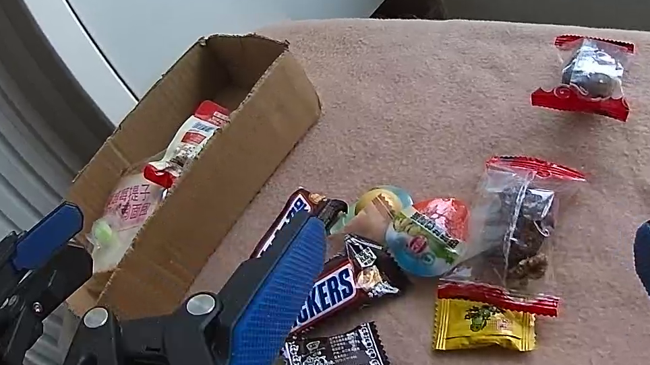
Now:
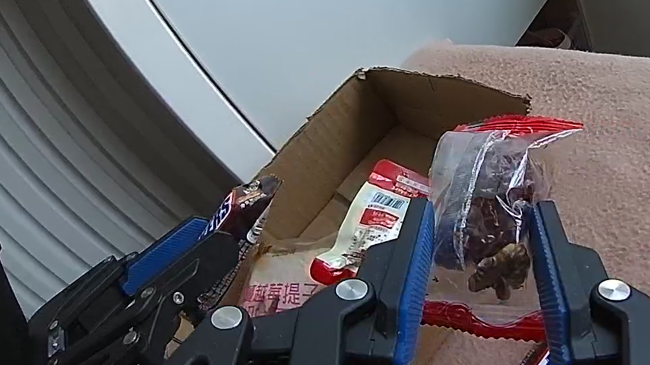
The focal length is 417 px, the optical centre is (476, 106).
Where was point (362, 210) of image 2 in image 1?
[184, 133]
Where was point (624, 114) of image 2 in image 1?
[383, 62]
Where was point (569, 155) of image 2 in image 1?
[337, 94]
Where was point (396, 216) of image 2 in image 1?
[204, 136]
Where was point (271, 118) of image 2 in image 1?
[140, 79]
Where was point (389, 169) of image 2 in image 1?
[210, 107]
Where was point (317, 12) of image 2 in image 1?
out of view
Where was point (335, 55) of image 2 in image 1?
[192, 30]
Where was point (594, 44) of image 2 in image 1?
hidden
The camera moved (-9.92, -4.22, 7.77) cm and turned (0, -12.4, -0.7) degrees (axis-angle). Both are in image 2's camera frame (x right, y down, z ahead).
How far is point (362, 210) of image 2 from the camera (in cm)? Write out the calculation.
Same point in image 1: (184, 133)
Lens distortion: too large to triangulate
Depth ≈ 23.0 cm
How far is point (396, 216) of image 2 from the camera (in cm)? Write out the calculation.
Same point in image 1: (204, 136)
Lens distortion: too large to triangulate
Depth ≈ 22.7 cm
